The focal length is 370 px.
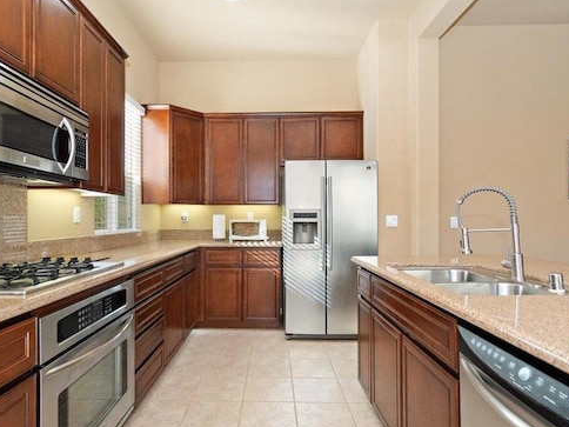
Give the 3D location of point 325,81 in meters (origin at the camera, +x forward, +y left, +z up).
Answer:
(4.60, -0.50, 1.64)

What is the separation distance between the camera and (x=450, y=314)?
1258 mm

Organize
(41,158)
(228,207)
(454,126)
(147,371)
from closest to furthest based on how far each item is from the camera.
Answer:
(41,158) → (147,371) → (454,126) → (228,207)

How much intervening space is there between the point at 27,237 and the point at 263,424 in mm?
1746

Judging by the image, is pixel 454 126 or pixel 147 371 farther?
pixel 454 126

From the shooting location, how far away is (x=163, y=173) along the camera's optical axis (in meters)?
3.88

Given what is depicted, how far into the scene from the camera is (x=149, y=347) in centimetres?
237

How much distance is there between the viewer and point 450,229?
377 cm

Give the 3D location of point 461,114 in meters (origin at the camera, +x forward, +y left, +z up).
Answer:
(3.78, -1.77, 0.99)

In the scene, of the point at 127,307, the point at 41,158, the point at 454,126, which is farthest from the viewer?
the point at 454,126

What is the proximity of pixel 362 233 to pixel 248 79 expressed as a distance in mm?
2422

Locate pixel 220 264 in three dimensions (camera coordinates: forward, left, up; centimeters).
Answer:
(392, 69, -54)

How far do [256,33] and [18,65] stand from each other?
281cm

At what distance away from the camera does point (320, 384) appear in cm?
269

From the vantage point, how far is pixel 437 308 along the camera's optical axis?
135 centimetres

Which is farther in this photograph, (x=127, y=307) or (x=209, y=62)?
(x=209, y=62)

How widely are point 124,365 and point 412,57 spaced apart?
11.8 feet

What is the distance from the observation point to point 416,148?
360 centimetres

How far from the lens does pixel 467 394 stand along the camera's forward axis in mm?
1151

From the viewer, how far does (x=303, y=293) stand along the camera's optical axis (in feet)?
12.1

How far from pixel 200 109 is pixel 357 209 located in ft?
7.79

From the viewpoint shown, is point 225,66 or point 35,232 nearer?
point 35,232

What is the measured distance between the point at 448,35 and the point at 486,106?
805mm
